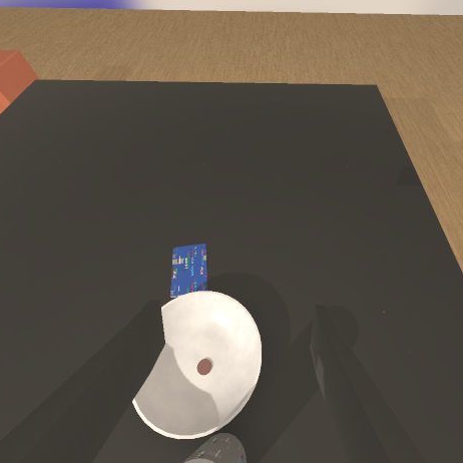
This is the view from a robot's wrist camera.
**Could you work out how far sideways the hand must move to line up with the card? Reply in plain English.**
11.0 centimetres to the left.

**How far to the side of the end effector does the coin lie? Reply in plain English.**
Roughly 6.6 centimetres to the left.

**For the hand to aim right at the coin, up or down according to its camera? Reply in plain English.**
Shift down, then it points at the coin.

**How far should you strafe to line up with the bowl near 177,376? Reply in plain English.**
Estimate: 9.9 centimetres to the left.

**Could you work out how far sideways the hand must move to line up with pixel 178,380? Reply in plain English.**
Something like 9.6 centimetres to the left.

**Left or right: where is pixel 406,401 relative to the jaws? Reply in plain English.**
Right.

